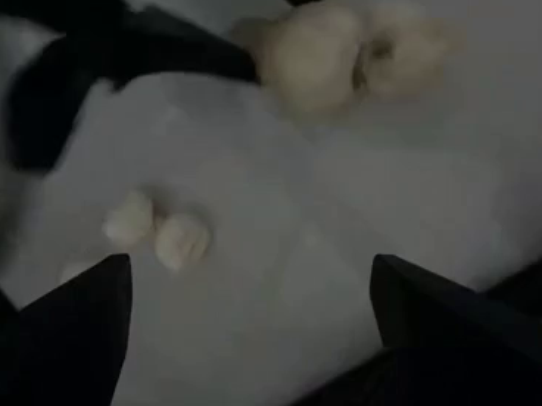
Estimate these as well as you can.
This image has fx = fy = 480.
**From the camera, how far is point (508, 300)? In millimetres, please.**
Close to 257 millimetres.

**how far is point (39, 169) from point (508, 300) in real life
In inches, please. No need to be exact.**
I get 9 inches.

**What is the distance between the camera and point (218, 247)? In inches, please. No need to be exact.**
About 12 inches.

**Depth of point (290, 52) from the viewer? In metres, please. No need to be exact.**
It's 0.20 metres away.

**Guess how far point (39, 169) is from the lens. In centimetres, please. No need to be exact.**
18 centimetres from the camera.

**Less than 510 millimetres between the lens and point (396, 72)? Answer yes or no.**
Yes

